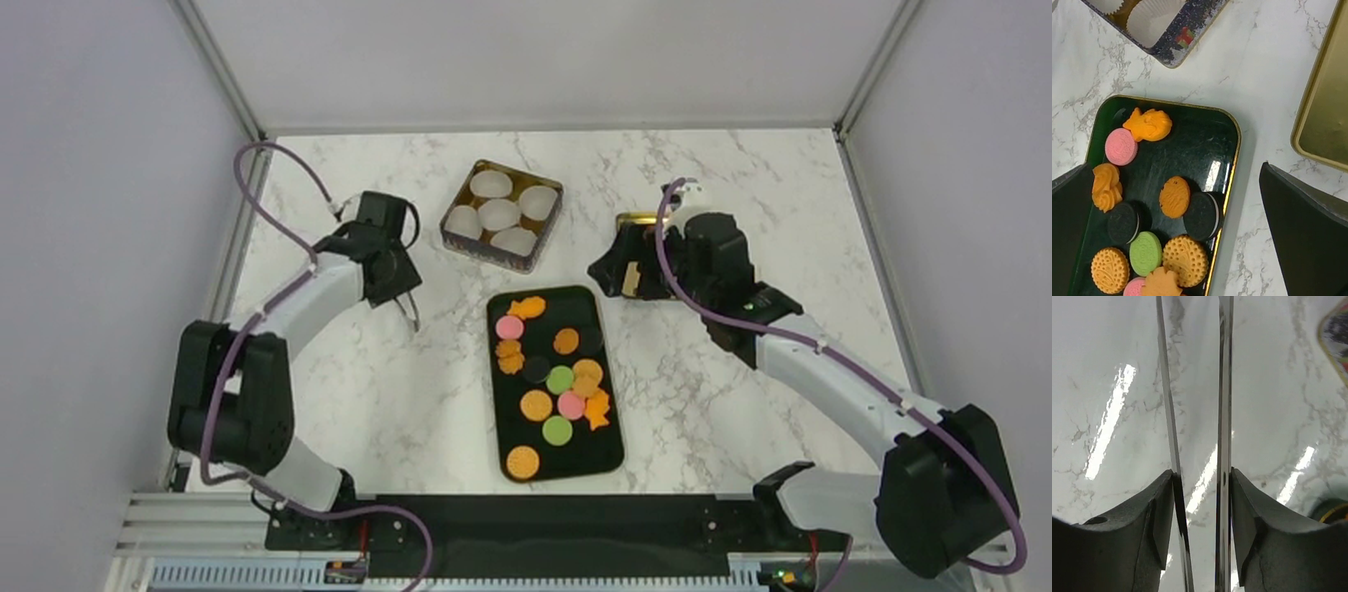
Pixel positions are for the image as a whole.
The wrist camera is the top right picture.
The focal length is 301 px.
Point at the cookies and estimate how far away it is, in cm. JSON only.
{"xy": [1142, 253], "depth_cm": 31.0}
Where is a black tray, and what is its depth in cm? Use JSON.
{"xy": [1203, 138], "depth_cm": 31.8}
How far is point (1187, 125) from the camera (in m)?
0.33
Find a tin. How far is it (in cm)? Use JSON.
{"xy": [1203, 7], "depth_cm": 31.1}
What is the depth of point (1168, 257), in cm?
29.9
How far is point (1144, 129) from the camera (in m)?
0.33
